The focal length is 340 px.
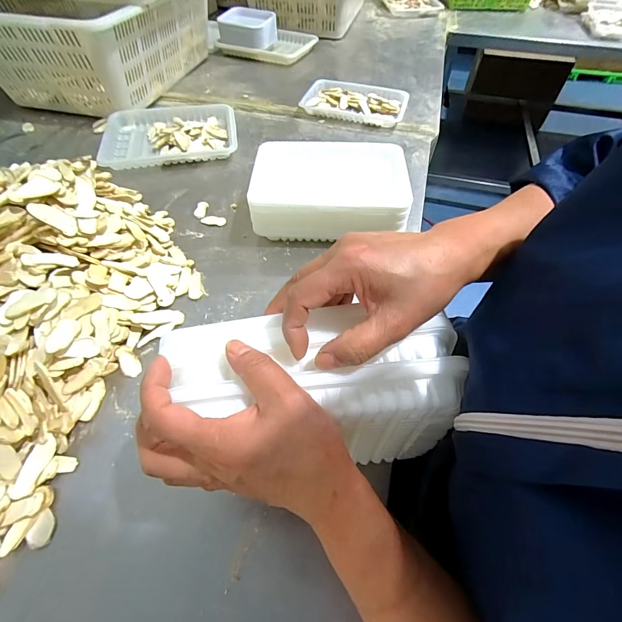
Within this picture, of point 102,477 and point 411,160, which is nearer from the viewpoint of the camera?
point 102,477

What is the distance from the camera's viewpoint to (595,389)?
0.145 meters

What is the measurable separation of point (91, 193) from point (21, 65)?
1.716 ft

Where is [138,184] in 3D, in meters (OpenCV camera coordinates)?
(-0.331, -0.242, 0.657)

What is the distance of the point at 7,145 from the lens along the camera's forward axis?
2.389 ft

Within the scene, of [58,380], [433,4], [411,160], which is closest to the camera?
[58,380]

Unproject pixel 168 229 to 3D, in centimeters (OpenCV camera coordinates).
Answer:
(-23.7, -13.5, 57.1)

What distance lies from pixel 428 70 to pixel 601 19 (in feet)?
2.581

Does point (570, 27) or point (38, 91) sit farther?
point (570, 27)

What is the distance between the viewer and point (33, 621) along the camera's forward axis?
0.287 m

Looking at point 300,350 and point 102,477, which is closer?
point 300,350

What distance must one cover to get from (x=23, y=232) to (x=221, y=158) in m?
0.383

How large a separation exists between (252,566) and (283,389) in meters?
0.207

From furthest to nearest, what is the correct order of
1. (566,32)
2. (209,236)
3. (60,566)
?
1. (566,32)
2. (209,236)
3. (60,566)

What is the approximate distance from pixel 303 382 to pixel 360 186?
0.353 meters

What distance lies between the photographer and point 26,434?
0.354 metres

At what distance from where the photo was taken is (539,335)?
7.05 inches

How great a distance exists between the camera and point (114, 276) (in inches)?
17.98

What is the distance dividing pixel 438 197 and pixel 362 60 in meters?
1.026

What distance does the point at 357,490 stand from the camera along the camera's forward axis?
0.204m

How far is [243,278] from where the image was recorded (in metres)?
0.511

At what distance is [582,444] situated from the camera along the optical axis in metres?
0.149

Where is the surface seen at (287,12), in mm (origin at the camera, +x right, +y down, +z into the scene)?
(-79, -1010, 1160)
